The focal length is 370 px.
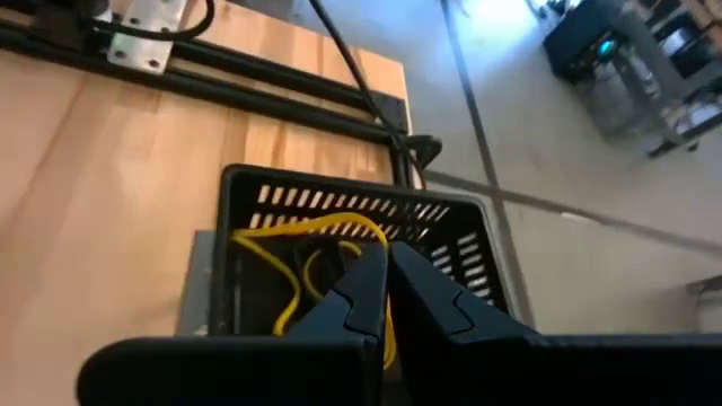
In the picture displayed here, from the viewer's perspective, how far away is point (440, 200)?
22.0 cm

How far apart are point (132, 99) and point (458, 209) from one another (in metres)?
0.342

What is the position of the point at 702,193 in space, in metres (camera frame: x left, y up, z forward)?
(-2.864, 0.079, 3.042)

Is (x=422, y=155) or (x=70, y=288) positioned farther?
(x=422, y=155)

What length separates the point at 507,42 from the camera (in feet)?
9.489

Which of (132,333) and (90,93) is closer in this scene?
(132,333)

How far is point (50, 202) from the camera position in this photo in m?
0.297

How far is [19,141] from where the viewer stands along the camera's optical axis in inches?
12.16

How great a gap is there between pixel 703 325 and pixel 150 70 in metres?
2.969

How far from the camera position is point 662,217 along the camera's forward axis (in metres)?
2.573

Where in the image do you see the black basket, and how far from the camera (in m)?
(451, 227), 0.238 m

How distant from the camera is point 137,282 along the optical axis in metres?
0.296

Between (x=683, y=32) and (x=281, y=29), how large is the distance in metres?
3.196

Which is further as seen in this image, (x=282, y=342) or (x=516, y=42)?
(x=516, y=42)

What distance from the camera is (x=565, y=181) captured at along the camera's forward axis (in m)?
2.280

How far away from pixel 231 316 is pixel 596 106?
3.471 meters

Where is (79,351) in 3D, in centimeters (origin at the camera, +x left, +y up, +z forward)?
(20.0, -10.6, 26.1)

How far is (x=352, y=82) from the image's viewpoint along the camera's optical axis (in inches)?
19.78
